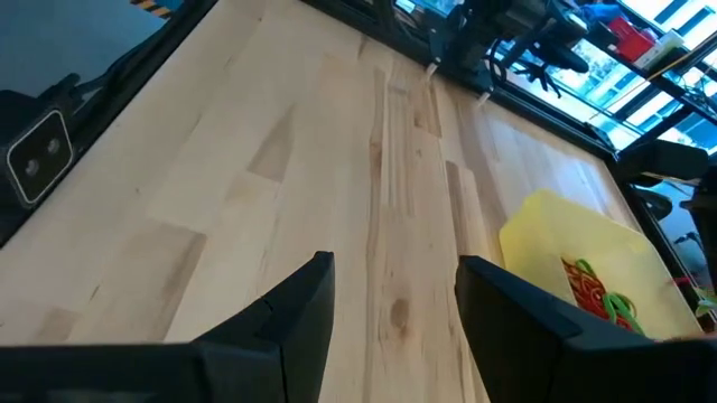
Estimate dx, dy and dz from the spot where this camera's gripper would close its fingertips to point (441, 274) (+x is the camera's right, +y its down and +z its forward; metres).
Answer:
(0.060, 0.048, 0.225)

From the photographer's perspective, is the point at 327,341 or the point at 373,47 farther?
the point at 373,47

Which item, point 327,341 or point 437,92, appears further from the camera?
point 437,92

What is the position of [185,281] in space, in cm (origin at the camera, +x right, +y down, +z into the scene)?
(-11.3, 5.0, 22.7)

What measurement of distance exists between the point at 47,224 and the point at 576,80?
164.22 inches

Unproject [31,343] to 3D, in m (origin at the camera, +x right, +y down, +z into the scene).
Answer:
(-0.164, 0.069, 0.177)

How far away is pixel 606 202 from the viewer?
0.611 meters

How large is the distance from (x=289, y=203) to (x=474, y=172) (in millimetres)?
264

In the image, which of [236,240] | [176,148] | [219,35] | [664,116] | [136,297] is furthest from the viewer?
[664,116]

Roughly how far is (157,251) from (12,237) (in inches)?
2.78

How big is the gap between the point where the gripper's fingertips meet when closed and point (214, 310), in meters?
0.163

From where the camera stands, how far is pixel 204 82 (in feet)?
1.116

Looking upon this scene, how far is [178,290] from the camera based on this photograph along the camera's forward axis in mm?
222

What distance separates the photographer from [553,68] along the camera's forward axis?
130.67 inches

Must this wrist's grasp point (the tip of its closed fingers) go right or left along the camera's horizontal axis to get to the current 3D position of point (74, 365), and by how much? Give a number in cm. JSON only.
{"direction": "left", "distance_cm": 3.9}

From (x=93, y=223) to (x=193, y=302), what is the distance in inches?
3.11

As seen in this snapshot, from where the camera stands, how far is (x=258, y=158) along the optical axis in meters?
0.316

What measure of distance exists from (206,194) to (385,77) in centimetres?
33.0

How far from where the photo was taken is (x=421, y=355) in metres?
0.273

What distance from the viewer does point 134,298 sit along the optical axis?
20.9 centimetres

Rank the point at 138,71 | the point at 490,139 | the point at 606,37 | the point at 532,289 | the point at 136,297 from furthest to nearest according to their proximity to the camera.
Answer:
the point at 606,37 > the point at 490,139 > the point at 138,71 > the point at 136,297 > the point at 532,289

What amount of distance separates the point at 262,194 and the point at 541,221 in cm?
26.0

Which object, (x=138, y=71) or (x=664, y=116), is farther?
(x=664, y=116)

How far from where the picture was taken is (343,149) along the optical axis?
0.374 meters

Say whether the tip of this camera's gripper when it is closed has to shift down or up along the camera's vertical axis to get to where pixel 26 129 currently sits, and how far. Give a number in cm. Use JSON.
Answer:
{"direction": "up", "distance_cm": 5.6}

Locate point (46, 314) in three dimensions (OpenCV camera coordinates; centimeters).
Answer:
(-16.5, 5.8, 18.6)

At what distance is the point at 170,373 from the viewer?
35 millimetres
